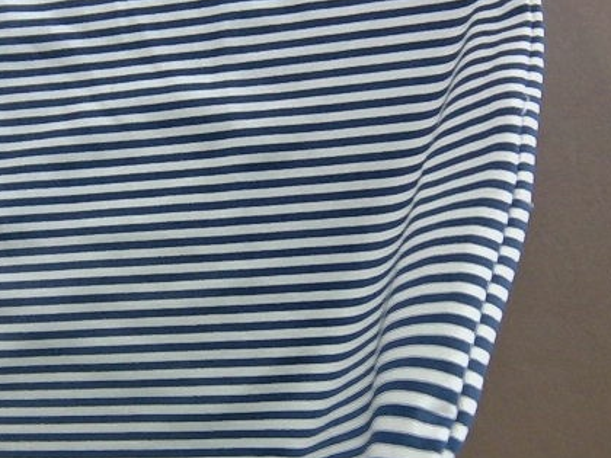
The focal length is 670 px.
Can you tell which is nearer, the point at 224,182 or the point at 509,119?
the point at 509,119

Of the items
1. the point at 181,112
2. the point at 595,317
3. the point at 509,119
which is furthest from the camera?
the point at 181,112

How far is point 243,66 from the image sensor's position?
25.0 cm

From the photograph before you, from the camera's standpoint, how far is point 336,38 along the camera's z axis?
249 millimetres

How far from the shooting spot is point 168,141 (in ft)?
0.81

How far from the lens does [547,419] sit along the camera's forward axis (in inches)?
8.86

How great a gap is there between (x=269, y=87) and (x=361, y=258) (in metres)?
0.07

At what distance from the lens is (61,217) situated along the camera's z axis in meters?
0.25

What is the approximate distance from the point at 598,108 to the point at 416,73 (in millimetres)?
63

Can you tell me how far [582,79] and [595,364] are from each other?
0.10m

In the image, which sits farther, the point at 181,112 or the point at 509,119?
the point at 181,112

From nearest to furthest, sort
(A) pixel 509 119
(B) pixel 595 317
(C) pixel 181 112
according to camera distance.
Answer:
1. (A) pixel 509 119
2. (B) pixel 595 317
3. (C) pixel 181 112

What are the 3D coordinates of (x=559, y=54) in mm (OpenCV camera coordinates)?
(88, -60, 235)

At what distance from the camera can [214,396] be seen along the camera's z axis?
225 millimetres

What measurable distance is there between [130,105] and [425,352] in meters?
0.15

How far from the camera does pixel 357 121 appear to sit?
0.24 metres

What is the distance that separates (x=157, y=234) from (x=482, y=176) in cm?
11.5

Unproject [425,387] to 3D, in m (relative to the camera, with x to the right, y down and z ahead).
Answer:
(0.029, 0.038, 0.160)

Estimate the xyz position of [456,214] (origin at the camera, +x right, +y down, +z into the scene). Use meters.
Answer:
(0.043, -0.004, 0.194)

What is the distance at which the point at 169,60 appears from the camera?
0.25 m

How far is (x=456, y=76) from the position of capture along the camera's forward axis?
0.769 feet

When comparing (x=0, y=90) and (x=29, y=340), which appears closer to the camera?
(x=29, y=340)

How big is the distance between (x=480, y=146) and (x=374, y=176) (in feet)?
0.14
